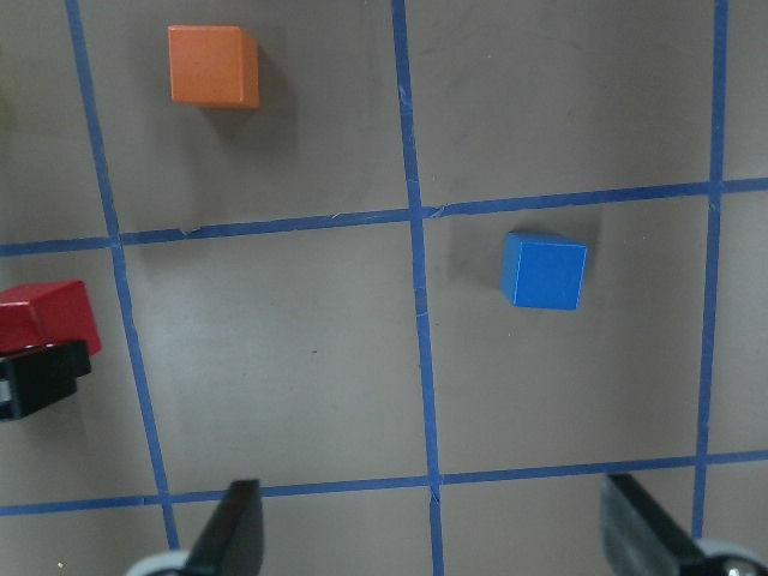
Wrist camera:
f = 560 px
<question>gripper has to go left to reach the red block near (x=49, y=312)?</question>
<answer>Yes.</answer>
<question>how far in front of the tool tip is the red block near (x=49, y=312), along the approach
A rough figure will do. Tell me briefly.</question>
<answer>Something like 0.20 m.</answer>
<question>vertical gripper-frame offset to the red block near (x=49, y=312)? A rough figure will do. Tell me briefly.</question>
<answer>A correction of 0.02 m up.</answer>
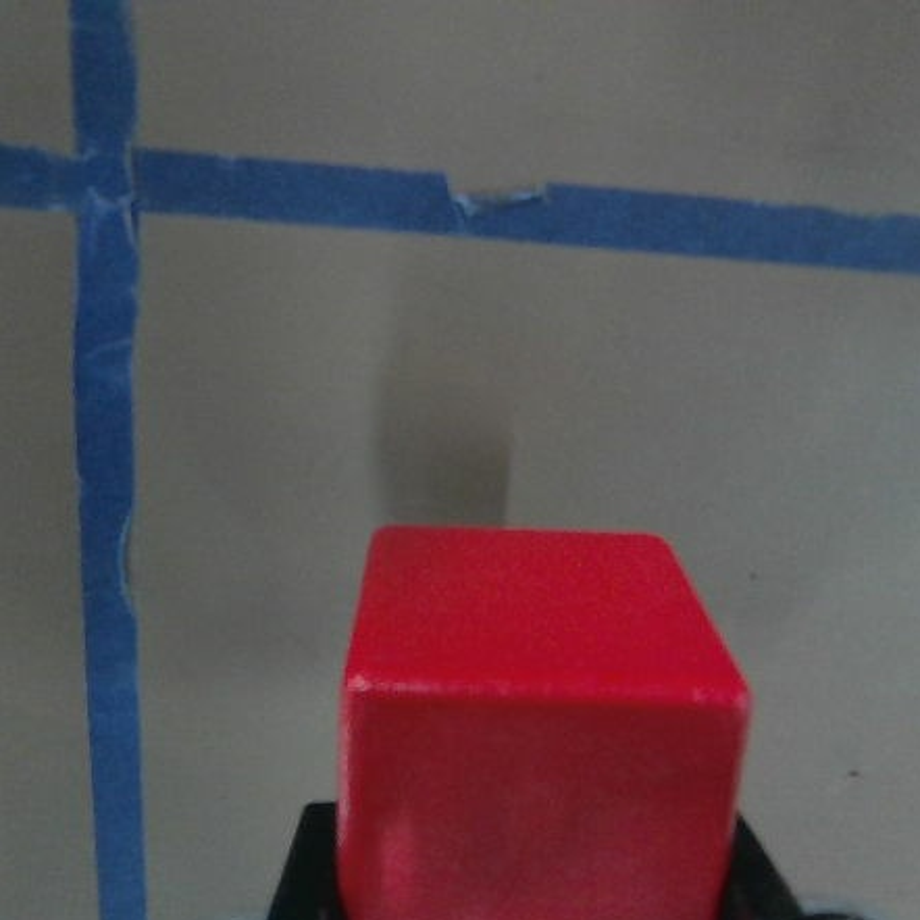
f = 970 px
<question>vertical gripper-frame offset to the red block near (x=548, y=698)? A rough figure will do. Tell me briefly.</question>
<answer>A correction of 0.04 m up.</answer>
